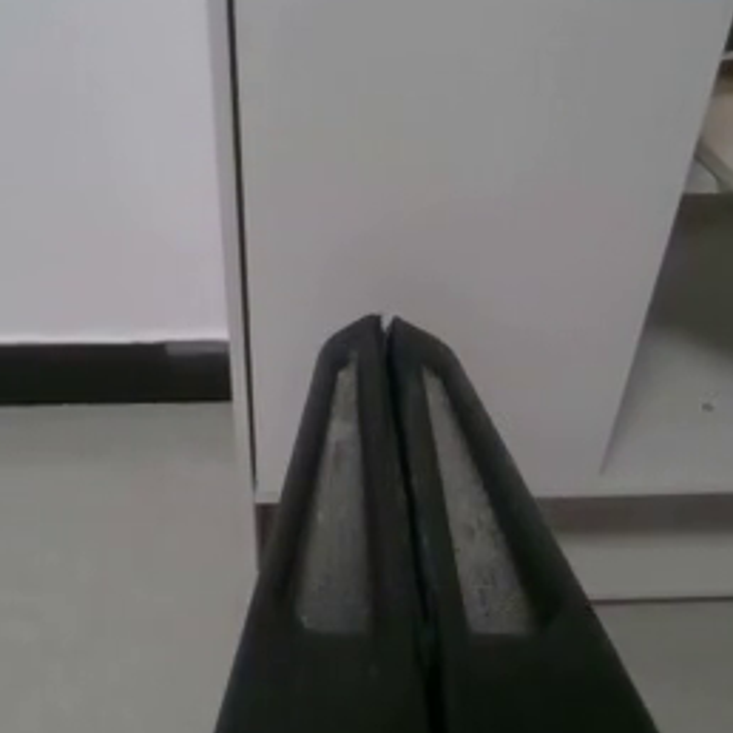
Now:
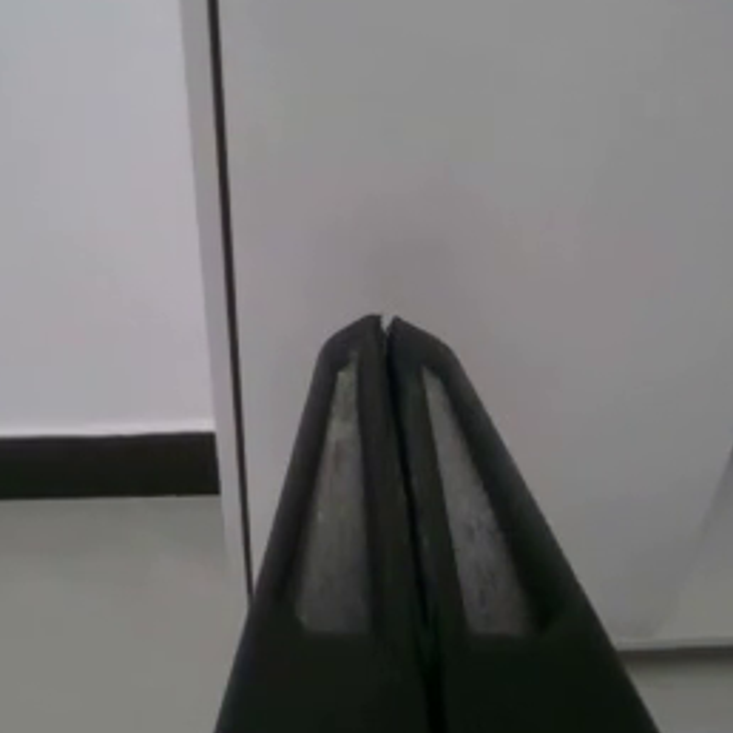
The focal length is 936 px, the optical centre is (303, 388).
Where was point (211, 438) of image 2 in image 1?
[225, 351]
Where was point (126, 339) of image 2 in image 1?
[145, 251]
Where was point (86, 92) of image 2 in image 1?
[115, 24]
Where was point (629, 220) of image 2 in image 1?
[552, 89]
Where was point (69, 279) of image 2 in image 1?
[96, 195]
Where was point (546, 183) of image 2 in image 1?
[487, 56]
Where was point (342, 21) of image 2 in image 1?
out of view
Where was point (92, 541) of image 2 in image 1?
[113, 436]
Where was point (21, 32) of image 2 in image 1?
out of view
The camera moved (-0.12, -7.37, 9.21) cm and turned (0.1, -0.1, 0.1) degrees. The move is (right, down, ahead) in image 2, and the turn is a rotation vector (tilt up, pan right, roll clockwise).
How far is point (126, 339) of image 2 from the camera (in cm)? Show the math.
Match in image 1: (145, 251)
Lens distortion: small
Without the rotation = (145, 251) rotated by (-0.1, 0.1, -0.1) degrees = (146, 253)
Shift in y = 253 - 339 = -86 px
Pixels from centre = 253 - 388 = -135 px
Depth = (focal length * move down - pixels from centre * move ahead) / shift = (936 * (-7.37) - (-135) * 9.21) / (-86) = (-6898.32 - (-1243.35)) / (-86) = -5654.97 / (-86) = 65.8 cm
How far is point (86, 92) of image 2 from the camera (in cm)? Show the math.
Match in image 1: (115, 24)
Lens distortion: small
Without the rotation = (115, 24) rotated by (-0.1, 0.1, -0.1) degrees = (116, 26)
Shift in y = 26 - 92 = -66 px
Pixels from centre = 26 - 388 = -362 px
Depth = (focal length * move down - pixels from centre * move ahead) / shift = (936 * (-7.37) - (-362) * 9.21) / (-66) = (-6898.32 - (-3334.02)) / (-66) = -3564.3 / (-66) = 54.0 cm
